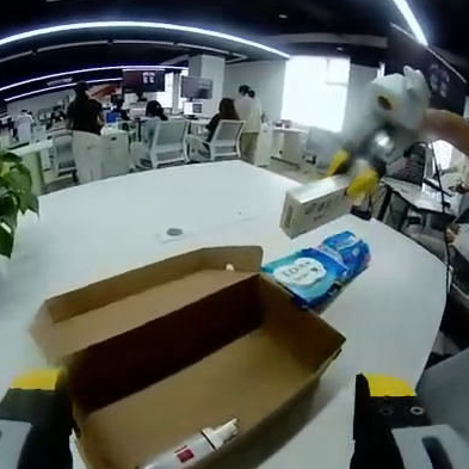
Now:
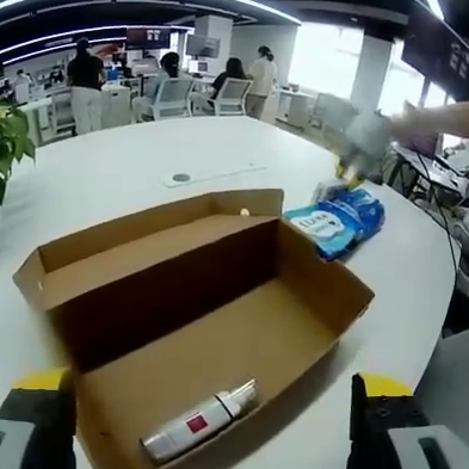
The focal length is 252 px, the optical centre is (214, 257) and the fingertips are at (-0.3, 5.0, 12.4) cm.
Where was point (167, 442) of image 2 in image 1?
out of view
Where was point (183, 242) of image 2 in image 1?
[174, 299]
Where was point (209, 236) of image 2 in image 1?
[197, 294]
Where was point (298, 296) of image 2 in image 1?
[278, 343]
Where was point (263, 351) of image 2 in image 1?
[245, 393]
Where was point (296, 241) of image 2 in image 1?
[274, 294]
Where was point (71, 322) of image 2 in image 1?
[77, 369]
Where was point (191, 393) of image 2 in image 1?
[181, 430]
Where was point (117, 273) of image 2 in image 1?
[116, 329]
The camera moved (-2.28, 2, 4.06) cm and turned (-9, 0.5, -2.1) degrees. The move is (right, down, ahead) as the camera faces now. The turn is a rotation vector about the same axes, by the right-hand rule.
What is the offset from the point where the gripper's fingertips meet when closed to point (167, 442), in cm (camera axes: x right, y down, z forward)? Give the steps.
In image 1: out of view, so can't triangulate
Depth ≈ 16.4 cm
Right of the camera ≈ -3.9 cm
Down from the camera ≈ 15.1 cm
From the fingertips = (right, down, depth) - fingertips = (-3.9, 15.1, 16.4) - (-0.3, 5.0, 12.4) = (-3.6, 10.1, 4.0) cm
Would closing now pinch that exact spot? no
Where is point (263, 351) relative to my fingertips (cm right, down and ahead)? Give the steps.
In image 1: (245, 393)
Lens distortion: significant, but it mostly cancels in the depth
Corrected for the turn = (245, 393) rotated by (9, -0.5, 2.1) degrees = (237, 346)
Shift in x = 237 - 263 = -26 px
Pixels from centre = 237 - 214 = 23 px
Depth = (focal length × move right - pixels from centre × move ahead) / shift = (252 × (-2.28) - 23 × 4.06) / (-26) = (-574.56 - 93.38) / (-26) = -667.94 / (-26) = 25.7 cm
Right of the camera ≈ 5.2 cm
Down from the camera ≈ 10.1 cm
From the fingertips = (right, down, depth) - fingertips = (5.2, 10.1, 25.7) - (-0.3, 5.0, 12.4) = (5.5, 5.1, 13.3) cm
Would closing now pinch that exact spot? no
